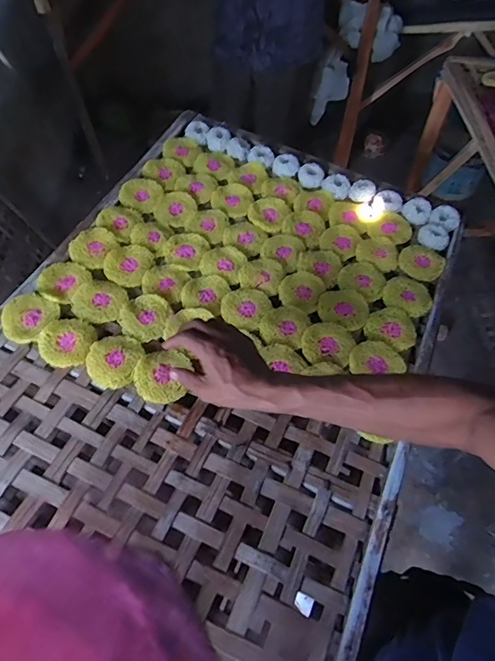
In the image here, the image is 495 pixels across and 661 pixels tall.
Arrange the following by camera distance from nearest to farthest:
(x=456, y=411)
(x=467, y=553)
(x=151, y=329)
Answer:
(x=456, y=411) → (x=151, y=329) → (x=467, y=553)

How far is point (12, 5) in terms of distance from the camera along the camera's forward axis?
1.721m

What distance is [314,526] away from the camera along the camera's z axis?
52.0cm

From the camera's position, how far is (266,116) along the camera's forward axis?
1872 mm

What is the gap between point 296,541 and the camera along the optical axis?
512 millimetres

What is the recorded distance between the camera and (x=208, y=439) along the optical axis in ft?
1.899

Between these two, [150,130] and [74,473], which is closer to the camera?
[74,473]

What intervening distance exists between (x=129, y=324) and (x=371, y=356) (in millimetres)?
352

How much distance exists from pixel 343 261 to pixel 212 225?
0.758 ft

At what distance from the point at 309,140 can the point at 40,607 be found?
6.576 ft

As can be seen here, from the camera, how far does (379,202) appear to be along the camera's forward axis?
813 millimetres

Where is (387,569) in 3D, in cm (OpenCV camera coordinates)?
(42.1, 71.9, 135.5)

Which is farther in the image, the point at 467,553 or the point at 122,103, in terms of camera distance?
the point at 122,103

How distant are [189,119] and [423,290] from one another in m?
0.570

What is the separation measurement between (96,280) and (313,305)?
0.336 m

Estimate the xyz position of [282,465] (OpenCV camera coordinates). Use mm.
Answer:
(44, 167, 557)

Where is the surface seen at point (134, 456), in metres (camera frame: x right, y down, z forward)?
(-0.141, 0.156, 0.558)

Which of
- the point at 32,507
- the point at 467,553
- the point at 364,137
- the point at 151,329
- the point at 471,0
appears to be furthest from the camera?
the point at 364,137

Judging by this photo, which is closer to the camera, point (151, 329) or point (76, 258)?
point (151, 329)

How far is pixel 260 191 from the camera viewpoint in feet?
2.719

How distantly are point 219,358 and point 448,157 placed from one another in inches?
70.88

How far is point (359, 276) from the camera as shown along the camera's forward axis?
0.728m

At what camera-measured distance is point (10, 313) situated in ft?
2.122
